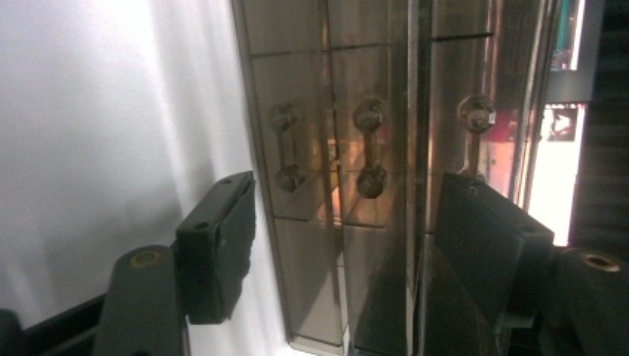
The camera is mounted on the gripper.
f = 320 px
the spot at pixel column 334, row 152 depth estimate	13 centimeters
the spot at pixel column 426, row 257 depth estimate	12 centimeters
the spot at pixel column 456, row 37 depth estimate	10 centimeters
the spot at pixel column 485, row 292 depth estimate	8 centimeters
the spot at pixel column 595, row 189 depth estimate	198 centimeters
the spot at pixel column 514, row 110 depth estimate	10 centimeters
